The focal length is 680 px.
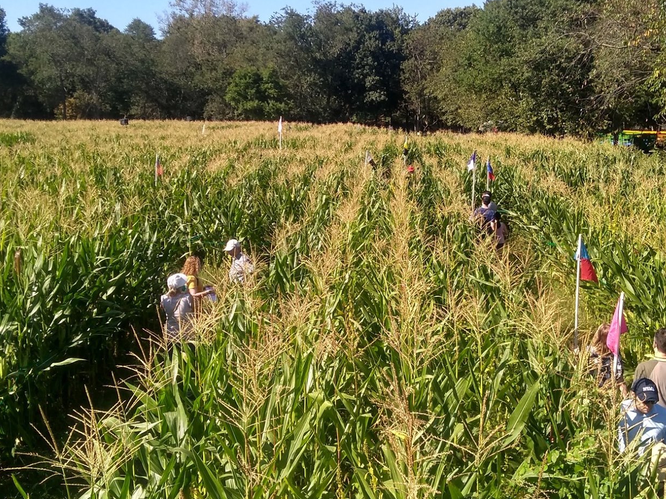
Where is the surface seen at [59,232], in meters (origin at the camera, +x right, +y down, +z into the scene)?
(-2.82, -0.17, 7.24)

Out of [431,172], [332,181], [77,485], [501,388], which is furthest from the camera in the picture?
[431,172]

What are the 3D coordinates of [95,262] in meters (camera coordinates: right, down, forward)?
(-2.36, 0.13, 6.94)

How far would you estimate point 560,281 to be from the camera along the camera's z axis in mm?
9233

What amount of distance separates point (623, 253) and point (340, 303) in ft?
11.4

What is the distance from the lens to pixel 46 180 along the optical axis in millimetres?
12559

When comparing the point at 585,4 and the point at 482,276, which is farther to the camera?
the point at 585,4

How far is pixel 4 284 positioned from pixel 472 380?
418 cm

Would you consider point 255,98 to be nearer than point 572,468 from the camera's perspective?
No

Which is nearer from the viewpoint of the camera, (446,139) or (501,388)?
(501,388)

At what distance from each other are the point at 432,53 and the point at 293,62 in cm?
1083

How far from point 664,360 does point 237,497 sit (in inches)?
116

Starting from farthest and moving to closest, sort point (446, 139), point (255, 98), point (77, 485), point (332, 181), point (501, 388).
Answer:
point (255, 98) → point (446, 139) → point (332, 181) → point (77, 485) → point (501, 388)

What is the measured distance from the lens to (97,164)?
15.1 m

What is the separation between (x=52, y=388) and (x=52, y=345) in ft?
1.28

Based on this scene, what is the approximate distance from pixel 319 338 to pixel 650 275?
359cm

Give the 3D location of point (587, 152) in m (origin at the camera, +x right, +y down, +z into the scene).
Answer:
(8.06, -3.09, 21.03)

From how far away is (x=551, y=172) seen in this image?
47.3 feet

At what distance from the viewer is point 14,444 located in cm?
529

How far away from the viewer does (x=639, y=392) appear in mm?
3994

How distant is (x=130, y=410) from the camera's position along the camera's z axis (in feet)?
19.9

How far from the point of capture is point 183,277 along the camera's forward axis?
21.2 feet

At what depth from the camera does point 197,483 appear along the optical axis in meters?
3.15
